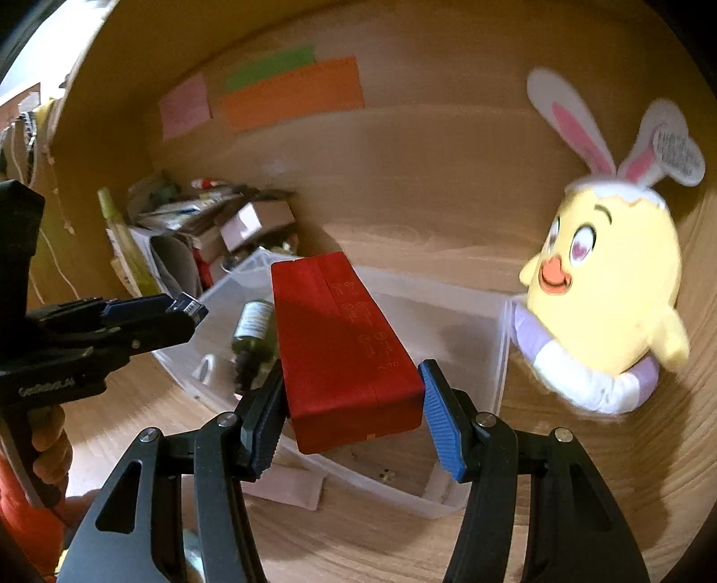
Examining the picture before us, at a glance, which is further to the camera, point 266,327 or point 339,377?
point 266,327

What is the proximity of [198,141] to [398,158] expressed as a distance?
0.326 meters

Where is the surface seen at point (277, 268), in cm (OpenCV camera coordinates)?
(-5.1, -2.0, 18.0)

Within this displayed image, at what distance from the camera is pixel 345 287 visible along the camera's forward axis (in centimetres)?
16.1

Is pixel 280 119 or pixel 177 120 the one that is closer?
pixel 280 119

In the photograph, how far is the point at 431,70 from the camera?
19.1 cm

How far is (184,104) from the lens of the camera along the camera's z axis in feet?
1.000

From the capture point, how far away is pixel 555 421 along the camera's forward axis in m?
0.170

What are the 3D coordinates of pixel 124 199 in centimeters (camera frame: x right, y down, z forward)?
(-38.3, -16.4, 32.2)

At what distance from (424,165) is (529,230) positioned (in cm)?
13.3

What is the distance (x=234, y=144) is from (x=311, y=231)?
0.586 ft

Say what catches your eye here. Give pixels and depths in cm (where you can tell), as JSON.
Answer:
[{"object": "long red box", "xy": [340, 345], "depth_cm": 12.2}, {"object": "clear bin", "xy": [493, 372]}, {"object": "green bottle", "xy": [252, 327], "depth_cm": 23.8}]

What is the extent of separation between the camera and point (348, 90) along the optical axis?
0.235 meters

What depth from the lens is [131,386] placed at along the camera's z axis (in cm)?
25.1

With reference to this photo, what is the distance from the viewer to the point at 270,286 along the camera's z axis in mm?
315

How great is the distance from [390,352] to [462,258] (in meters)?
0.229

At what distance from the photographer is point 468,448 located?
65 millimetres
